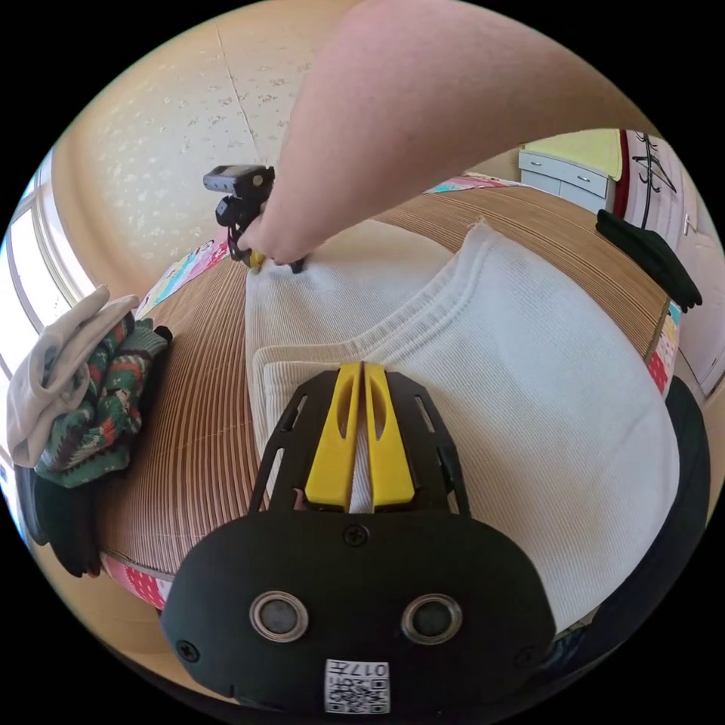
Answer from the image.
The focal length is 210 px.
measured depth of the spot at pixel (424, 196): 59.7 centimetres.
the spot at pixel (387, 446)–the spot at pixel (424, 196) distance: 85.7 centimetres.
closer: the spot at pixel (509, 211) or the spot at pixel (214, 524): The spot at pixel (214, 524).
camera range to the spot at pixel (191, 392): 22.7 centimetres.
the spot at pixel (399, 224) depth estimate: 43.7 centimetres.
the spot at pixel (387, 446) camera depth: 7.7 centimetres.
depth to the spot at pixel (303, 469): 6.8 centimetres.
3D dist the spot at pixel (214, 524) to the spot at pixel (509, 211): 85.3 centimetres.
